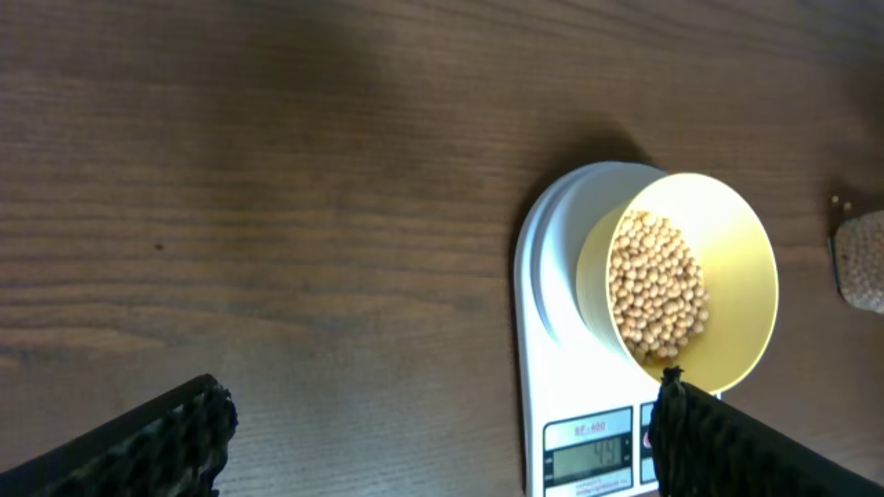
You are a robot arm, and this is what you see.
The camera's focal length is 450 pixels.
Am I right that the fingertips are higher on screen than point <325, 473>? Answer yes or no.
yes
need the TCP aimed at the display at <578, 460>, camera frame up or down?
down
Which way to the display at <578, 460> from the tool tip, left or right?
right
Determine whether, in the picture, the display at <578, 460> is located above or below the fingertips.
below
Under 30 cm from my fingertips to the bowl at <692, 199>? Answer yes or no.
yes
